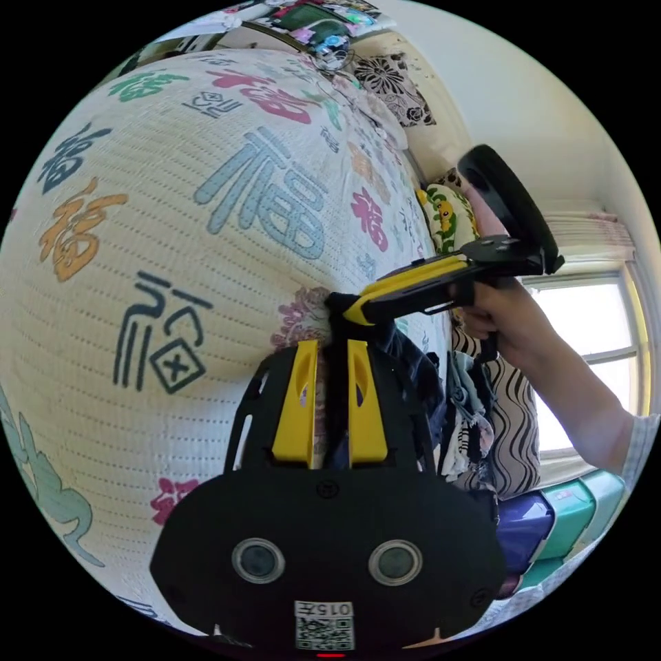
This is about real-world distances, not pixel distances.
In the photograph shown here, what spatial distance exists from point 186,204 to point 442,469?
37.39 inches

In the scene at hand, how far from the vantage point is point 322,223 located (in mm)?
191

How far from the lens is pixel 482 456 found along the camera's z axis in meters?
0.572

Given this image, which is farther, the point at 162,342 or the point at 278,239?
the point at 278,239

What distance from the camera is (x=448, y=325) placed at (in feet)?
2.914

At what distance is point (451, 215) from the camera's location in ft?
2.607

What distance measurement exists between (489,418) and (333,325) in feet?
3.635

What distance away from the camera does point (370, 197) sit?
29.8 centimetres

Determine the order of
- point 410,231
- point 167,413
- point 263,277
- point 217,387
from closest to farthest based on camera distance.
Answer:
1. point 167,413
2. point 217,387
3. point 263,277
4. point 410,231

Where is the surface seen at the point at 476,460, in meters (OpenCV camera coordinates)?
(0.635, 0.547, 0.608)

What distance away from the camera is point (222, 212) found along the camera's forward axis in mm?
105

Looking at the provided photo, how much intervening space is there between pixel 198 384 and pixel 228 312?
4.7 cm

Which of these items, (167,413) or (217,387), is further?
(217,387)

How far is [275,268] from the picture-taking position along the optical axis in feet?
0.461

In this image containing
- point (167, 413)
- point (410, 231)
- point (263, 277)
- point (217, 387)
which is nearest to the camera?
point (167, 413)

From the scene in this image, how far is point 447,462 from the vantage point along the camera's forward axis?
0.592m

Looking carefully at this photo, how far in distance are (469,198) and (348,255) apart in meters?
1.437

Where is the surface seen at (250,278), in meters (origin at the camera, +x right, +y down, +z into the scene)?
(-0.057, -0.040, 0.123)

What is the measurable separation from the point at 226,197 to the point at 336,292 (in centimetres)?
12.5

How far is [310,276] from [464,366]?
832 mm

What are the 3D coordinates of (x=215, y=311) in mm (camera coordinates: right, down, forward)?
(-70, -15, 103)

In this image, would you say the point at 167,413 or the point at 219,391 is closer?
the point at 167,413

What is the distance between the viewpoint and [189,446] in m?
0.081
